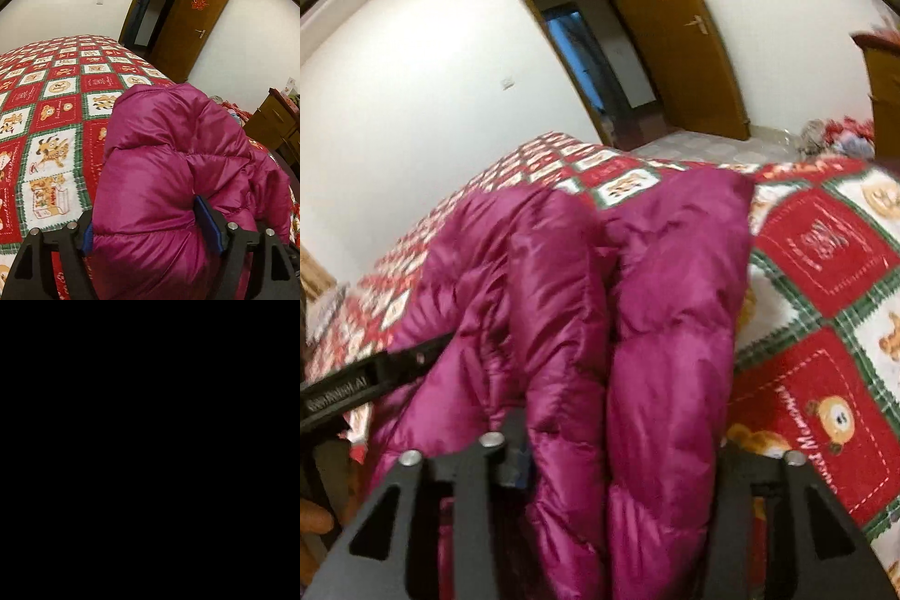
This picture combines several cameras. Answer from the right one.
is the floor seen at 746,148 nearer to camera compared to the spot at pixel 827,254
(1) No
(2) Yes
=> 1
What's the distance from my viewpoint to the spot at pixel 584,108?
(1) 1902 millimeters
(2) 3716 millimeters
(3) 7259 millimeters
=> 1
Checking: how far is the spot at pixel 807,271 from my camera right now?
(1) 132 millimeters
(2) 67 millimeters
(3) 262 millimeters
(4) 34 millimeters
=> 1
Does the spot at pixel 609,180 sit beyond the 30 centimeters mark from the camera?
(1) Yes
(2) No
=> 1
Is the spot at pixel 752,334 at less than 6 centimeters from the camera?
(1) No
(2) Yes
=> 1
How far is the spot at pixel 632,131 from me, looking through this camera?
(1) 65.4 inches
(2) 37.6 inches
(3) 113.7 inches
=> 3
